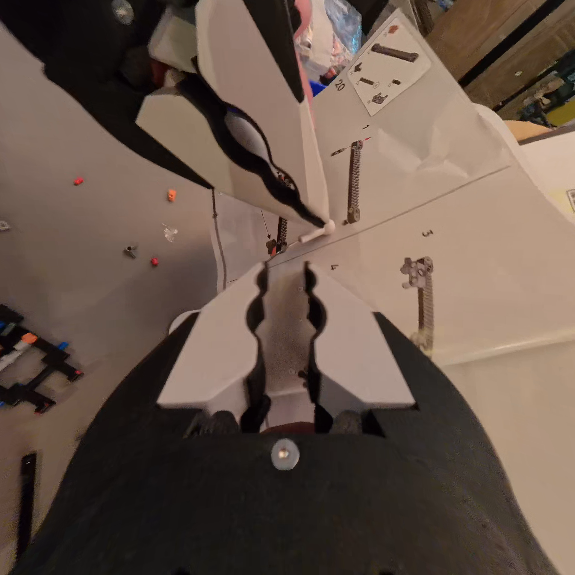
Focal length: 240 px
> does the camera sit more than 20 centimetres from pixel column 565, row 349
no
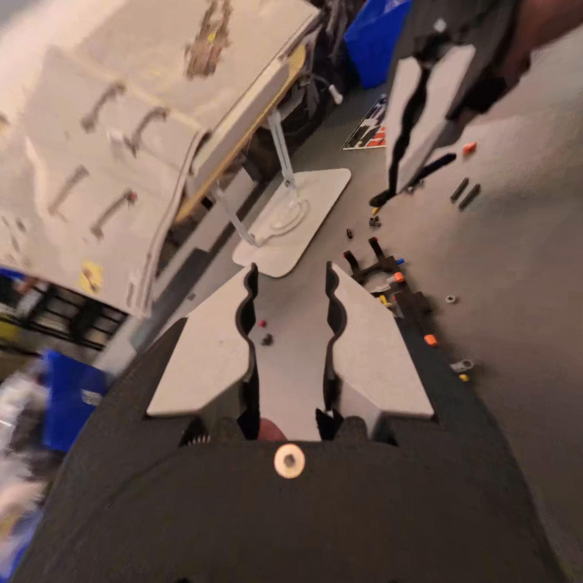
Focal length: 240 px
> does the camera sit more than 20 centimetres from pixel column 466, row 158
yes
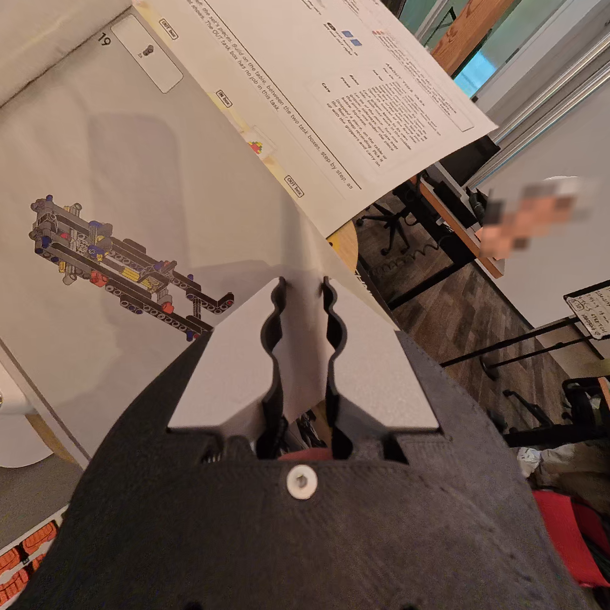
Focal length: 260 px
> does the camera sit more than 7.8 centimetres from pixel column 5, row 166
yes
